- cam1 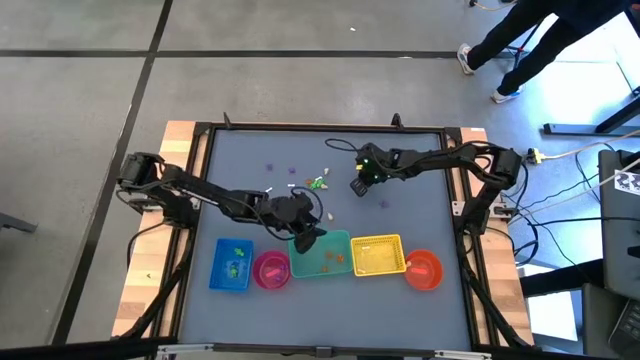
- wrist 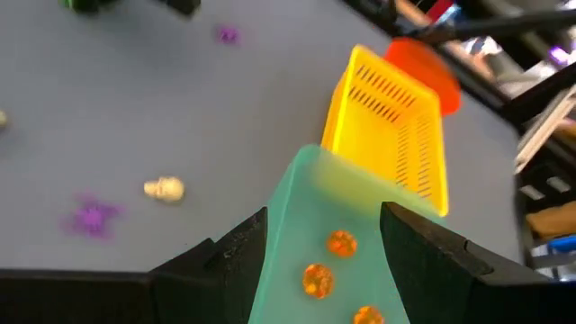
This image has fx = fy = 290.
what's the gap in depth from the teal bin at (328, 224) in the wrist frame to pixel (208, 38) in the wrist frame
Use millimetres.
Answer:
around 40 mm
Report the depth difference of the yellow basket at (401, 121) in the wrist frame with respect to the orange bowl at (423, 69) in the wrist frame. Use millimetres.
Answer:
around -60 mm
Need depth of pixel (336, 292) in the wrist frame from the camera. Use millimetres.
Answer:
around 225 mm
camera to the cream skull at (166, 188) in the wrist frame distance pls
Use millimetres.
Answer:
around 193 mm
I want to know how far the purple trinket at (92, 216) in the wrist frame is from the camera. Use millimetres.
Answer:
around 174 mm
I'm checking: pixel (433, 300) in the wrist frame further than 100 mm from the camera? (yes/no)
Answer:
no
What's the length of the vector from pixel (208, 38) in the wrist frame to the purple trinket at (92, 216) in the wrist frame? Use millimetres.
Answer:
around 198 mm
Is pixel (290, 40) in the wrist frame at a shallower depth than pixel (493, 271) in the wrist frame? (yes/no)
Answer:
no
